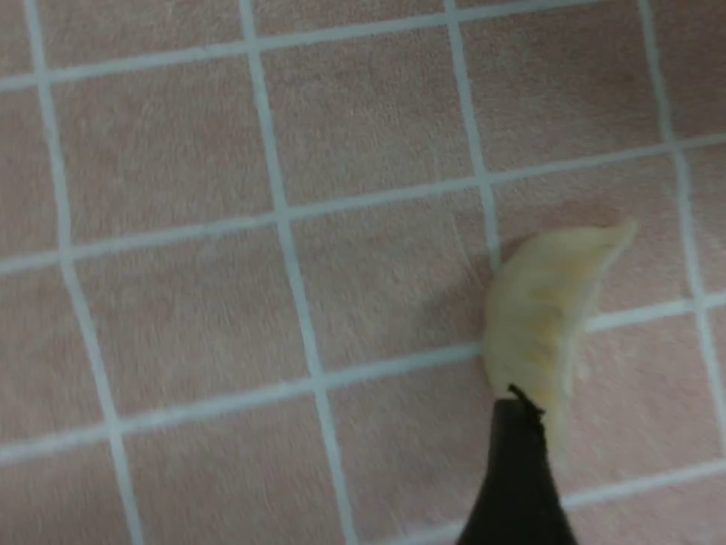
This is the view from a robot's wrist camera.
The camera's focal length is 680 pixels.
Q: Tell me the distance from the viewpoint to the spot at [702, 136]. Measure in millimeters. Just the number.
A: 171
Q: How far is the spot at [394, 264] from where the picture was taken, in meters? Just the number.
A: 0.17
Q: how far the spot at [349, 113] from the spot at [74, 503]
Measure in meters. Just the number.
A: 0.11
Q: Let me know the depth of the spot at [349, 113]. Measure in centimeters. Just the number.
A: 17
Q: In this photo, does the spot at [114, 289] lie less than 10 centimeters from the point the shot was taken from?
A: no
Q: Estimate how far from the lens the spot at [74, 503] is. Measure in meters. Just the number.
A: 0.17
